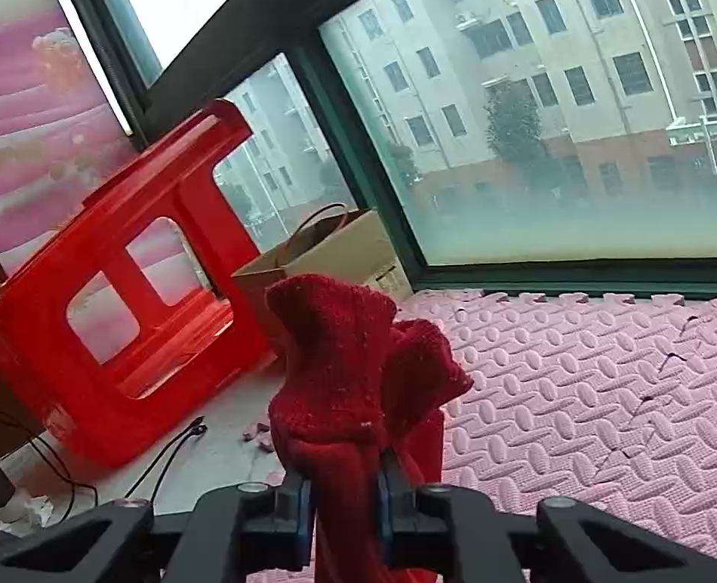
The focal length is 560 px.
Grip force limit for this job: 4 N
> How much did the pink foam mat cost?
I can't tell that from the image.
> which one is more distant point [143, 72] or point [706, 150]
point [143, 72]
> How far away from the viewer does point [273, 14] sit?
27.7 inches
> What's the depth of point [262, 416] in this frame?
25.3 inches
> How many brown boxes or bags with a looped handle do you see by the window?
There is one by the window.
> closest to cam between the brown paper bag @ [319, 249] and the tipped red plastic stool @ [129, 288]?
the brown paper bag
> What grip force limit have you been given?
4 N.
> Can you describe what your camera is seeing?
My gripper is at a dark red knitted cloth item beside a window, with pink foam mats, a tipped red plastic piece and a brown box or bag around it.
